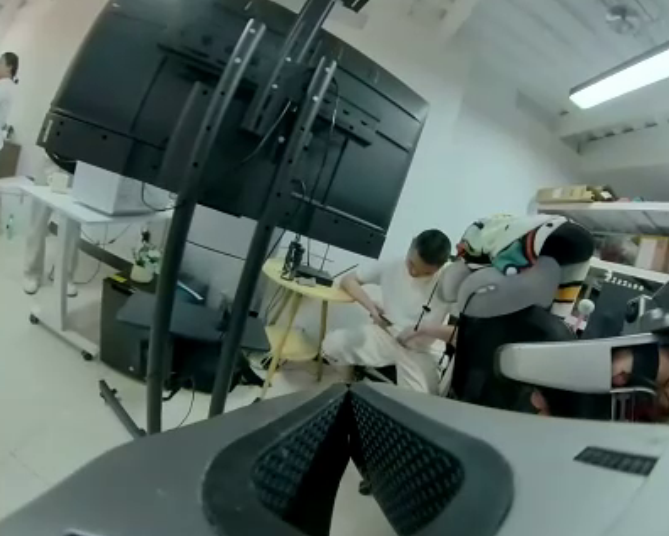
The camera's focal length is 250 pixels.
Compute the depth of the stand poles near column 171, row 256 in camera coordinates. (in centimetres) Roughly is fine. Somewhere near 59 cm.
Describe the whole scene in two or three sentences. This is a bright, white-walled room seen through a wide-angle lens, with dark gripper parts in the foreground. The back of a big screen on a black stand rises on the left, and a person in light clothing sits looking down near the middle. Piled fabric rests on a dark seat on the right in front of loaded shelves, and another person stands at the far left edge.
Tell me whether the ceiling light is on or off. Switched on
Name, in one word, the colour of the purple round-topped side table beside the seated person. Yellow
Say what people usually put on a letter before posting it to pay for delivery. A postage stamp
